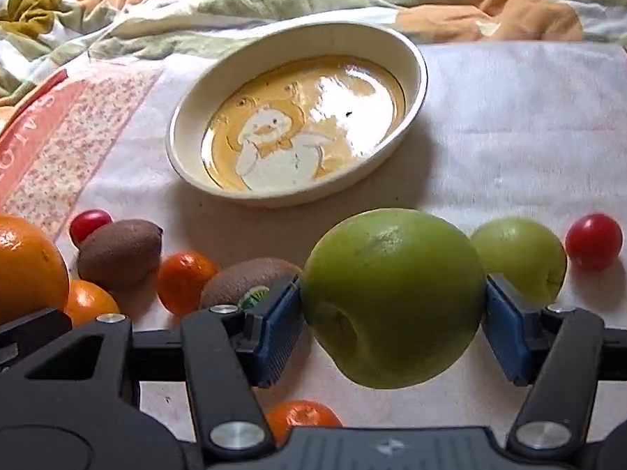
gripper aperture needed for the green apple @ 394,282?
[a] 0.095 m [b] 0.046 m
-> b
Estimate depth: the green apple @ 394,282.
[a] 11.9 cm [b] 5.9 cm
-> a
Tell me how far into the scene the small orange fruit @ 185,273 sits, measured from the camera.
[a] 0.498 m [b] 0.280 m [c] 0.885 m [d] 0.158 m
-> b
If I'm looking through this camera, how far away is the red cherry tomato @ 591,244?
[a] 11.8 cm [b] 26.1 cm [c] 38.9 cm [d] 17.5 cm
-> b
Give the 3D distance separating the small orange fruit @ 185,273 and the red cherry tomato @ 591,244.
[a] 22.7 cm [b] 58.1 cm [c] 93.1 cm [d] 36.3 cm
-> a
